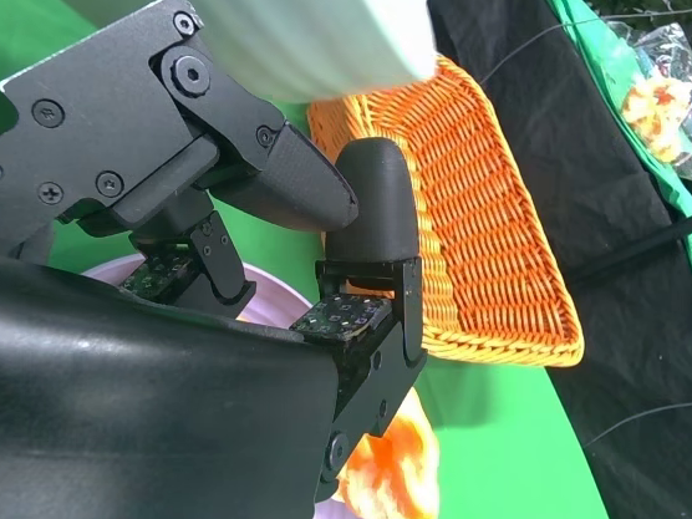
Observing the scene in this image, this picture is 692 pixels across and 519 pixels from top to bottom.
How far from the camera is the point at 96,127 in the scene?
8.3cm

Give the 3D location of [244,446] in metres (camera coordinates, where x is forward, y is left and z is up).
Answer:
(0.088, 0.018, -0.034)

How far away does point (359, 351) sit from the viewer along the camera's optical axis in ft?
0.465

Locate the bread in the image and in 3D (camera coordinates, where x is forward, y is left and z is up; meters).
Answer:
[400,478], at (0.206, -0.023, -0.093)

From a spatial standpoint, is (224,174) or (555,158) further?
(555,158)

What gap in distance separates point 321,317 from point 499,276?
284 mm

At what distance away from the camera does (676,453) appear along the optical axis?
690 mm

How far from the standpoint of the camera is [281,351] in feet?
0.322

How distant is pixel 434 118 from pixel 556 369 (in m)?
0.567

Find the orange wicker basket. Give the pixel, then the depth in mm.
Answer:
[482, 229], 426 mm

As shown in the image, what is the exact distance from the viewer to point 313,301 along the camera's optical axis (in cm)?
33.1

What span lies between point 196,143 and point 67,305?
45 mm

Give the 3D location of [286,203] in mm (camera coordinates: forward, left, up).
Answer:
(123, 15, 14)

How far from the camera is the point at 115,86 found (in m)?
0.086

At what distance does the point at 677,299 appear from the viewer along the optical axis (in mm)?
720

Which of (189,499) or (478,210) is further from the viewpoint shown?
(478,210)

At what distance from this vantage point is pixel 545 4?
0.920 m

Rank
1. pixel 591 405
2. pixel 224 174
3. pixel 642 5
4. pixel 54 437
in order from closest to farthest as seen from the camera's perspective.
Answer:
pixel 54 437, pixel 224 174, pixel 591 405, pixel 642 5

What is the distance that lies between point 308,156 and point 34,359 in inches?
3.13
